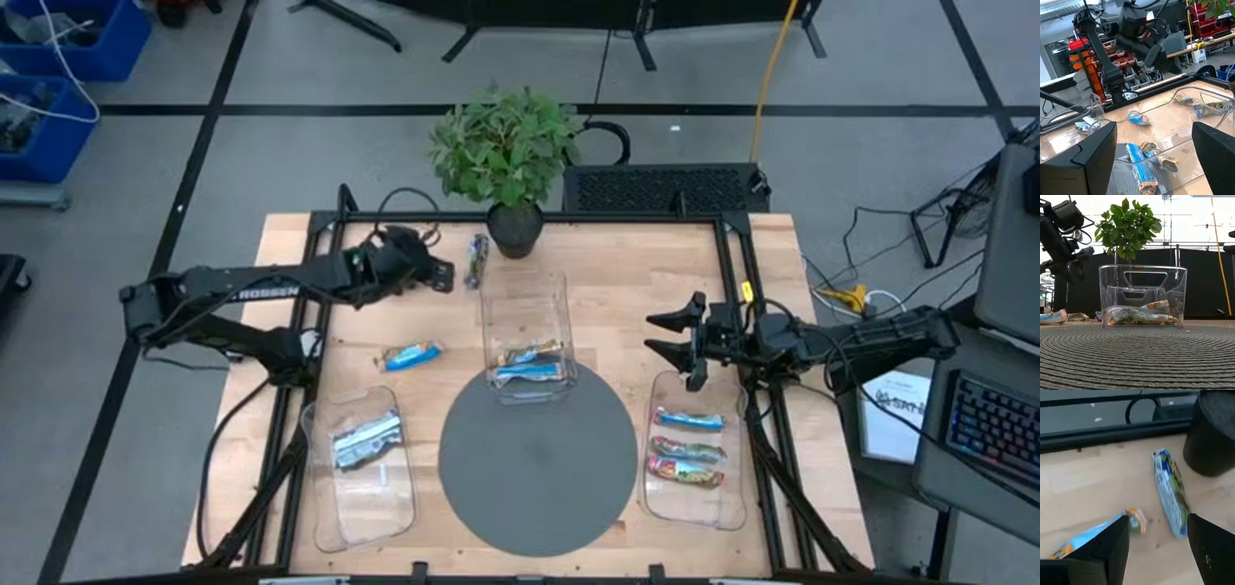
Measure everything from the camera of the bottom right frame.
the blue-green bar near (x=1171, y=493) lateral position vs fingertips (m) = right by 0.030
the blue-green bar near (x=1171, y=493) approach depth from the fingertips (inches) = 4.9
